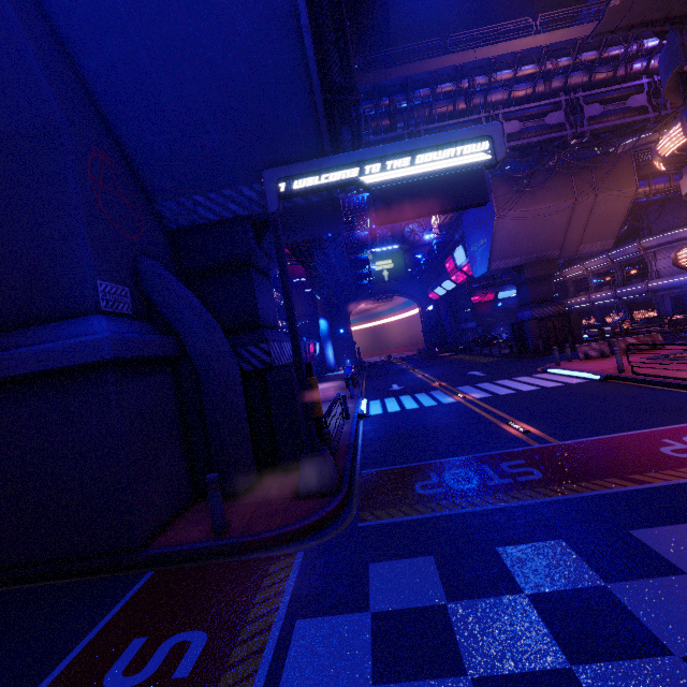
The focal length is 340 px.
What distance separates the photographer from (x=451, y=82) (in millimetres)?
21844

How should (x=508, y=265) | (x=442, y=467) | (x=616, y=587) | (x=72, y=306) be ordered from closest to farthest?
(x=616, y=587) → (x=72, y=306) → (x=442, y=467) → (x=508, y=265)

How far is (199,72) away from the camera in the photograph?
7.52 m

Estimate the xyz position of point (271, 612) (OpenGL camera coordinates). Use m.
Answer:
(-0.93, -3.45, -4.40)

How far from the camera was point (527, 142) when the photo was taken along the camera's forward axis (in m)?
21.9

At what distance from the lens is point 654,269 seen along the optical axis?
121 ft

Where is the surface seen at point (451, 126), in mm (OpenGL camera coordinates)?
(7130, 14367, -22703)

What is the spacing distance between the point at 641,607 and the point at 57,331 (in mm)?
9527

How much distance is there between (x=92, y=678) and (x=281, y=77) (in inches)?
415

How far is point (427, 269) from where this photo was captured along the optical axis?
170ft

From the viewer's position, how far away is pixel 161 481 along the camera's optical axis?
7.14 meters

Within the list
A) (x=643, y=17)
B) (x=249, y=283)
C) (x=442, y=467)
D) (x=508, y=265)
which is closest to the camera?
(x=442, y=467)

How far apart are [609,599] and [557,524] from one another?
1525 mm

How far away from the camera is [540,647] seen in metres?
3.33

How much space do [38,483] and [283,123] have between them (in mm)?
9149

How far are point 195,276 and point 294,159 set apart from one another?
4495 millimetres

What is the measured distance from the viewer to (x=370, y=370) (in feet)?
136

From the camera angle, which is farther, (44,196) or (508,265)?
(508,265)

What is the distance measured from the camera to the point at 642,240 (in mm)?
36844

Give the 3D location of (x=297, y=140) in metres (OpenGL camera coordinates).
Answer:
(-1.14, 5.07, -8.55)

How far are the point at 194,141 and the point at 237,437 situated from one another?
7.29 metres

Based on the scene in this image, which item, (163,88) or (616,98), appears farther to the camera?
(616,98)

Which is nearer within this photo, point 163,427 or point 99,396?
point 99,396
